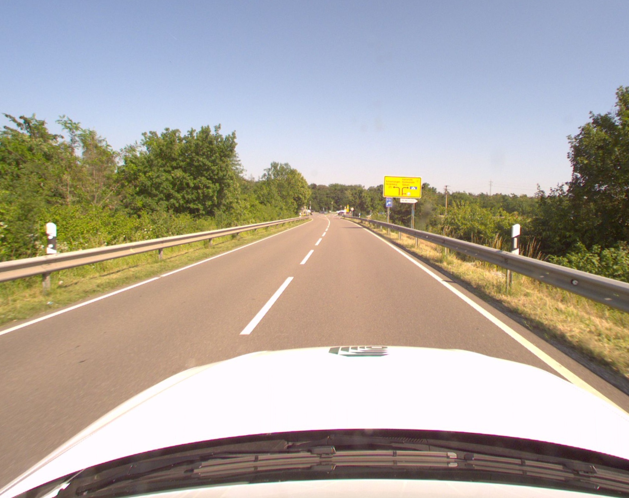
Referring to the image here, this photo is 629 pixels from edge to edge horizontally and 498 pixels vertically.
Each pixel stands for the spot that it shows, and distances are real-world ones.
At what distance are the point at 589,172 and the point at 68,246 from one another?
50.1 feet

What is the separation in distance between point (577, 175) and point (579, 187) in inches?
21.0

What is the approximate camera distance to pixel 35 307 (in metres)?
6.51

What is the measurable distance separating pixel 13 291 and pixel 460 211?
20059mm

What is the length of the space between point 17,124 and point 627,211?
39.2 meters

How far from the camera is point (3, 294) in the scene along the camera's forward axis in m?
8.30

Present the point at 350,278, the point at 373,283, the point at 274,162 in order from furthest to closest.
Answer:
the point at 274,162 > the point at 350,278 > the point at 373,283

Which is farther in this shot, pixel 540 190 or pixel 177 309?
pixel 540 190

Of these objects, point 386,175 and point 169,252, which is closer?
point 169,252

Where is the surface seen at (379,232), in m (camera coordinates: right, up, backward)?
(4.51, 1.17, -24.41)

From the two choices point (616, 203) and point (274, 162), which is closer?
point (616, 203)

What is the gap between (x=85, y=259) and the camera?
7.93 metres

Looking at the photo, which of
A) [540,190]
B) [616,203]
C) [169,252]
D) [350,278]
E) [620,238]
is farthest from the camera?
[169,252]

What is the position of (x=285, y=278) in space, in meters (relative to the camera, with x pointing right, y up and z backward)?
(-0.64, -0.65, -8.51)

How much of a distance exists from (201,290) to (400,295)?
3.92m

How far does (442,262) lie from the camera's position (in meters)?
9.95

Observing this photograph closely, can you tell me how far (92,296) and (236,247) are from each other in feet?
30.0

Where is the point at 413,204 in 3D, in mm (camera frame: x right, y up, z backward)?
(9715, 4269, -34099)

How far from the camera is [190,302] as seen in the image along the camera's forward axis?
257 inches

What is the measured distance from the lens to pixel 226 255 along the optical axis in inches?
529

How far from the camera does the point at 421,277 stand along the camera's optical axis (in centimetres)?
796

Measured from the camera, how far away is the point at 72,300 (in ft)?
23.3

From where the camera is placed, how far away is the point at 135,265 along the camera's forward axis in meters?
10.5
